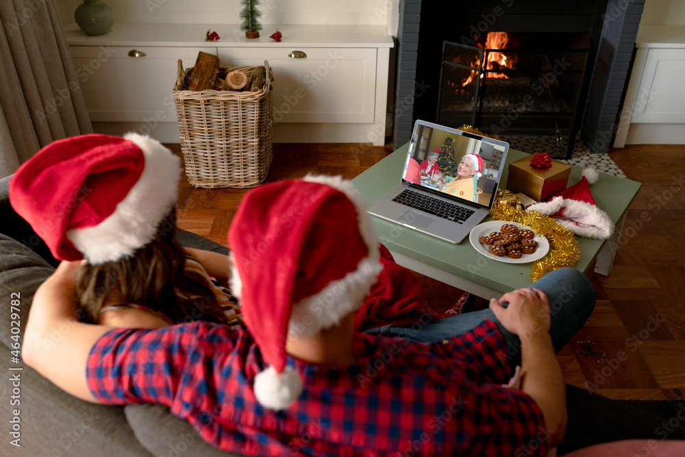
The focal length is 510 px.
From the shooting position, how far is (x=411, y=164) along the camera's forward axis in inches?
71.1

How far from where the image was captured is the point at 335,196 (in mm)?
629

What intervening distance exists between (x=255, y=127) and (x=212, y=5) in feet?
3.77

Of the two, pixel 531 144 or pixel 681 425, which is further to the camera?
pixel 531 144

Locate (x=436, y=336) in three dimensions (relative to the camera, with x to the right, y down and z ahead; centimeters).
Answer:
(22, 25, 117)

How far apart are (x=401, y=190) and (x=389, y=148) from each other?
139cm

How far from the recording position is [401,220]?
1.65 meters

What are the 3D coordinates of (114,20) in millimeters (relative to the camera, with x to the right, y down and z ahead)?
(-1348, -1229, 3016)

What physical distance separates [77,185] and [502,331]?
0.88 meters

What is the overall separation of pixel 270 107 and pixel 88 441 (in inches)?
81.2

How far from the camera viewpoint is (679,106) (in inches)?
115

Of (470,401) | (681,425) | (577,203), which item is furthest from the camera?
(577,203)

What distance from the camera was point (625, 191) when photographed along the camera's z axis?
6.03 feet

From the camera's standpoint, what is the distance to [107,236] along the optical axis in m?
0.81

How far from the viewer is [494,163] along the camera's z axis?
1.63 metres

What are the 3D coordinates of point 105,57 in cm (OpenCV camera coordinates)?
(-130, -94, 279)

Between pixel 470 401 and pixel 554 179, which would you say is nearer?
pixel 470 401

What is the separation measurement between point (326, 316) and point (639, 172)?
9.18ft

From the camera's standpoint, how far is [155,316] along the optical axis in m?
0.88

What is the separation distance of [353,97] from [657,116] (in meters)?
1.77

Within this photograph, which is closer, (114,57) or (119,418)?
(119,418)

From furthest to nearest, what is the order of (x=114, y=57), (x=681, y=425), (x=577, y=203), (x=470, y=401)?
(x=114, y=57) > (x=577, y=203) > (x=681, y=425) > (x=470, y=401)

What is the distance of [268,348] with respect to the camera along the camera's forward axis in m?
0.61
